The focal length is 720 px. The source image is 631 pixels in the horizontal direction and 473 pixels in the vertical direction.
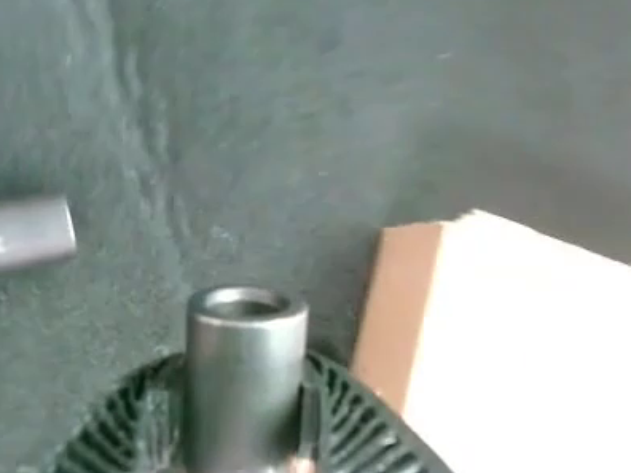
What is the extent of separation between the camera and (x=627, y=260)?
0.288m

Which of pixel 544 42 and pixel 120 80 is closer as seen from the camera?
pixel 120 80

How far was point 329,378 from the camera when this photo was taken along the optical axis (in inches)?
5.09

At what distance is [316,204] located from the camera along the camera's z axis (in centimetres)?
23.2

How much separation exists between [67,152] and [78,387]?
0.066 m

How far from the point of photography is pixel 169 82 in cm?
21.2

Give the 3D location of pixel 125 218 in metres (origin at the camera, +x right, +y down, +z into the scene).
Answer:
(-0.055, -0.005, 0.205)

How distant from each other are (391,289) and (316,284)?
2.4cm

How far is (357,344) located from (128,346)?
7.4cm

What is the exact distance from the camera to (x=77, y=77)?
20.1 cm

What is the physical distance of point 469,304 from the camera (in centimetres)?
24.8

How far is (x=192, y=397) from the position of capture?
0.120 metres

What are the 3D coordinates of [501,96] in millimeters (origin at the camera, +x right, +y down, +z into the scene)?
(66, -50, 266)

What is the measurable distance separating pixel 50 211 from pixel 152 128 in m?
0.042

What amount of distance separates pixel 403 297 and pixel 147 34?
10.7cm

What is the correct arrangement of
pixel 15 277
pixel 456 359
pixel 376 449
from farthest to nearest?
1. pixel 456 359
2. pixel 15 277
3. pixel 376 449

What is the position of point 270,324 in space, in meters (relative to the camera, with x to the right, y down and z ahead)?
(-0.007, 0.014, 0.115)

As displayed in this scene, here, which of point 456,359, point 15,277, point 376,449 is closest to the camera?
point 376,449

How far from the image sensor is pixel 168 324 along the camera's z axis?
8.21 inches

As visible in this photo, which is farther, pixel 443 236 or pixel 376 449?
pixel 443 236

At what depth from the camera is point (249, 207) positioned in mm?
222

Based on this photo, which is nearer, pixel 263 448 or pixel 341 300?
pixel 263 448

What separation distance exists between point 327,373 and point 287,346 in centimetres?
1.5
